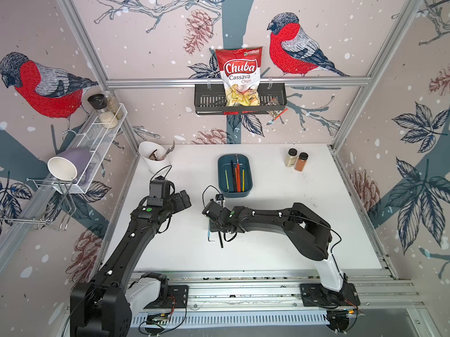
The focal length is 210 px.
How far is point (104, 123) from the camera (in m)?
0.85
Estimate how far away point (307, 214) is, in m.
0.54
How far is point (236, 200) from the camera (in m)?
1.03
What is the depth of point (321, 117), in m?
1.16
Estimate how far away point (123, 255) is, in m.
0.47
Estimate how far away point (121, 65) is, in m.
0.91
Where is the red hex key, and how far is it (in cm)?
(238, 167), 111.4 cm
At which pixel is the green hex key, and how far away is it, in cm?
(227, 176), 109.5 cm
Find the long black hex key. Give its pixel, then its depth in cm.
(231, 160), 113.0 cm
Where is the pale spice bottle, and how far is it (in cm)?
(290, 158), 108.8 cm
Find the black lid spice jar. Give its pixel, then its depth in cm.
(99, 102), 79.1 cm
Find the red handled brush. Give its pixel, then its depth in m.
(269, 123), 1.185 m
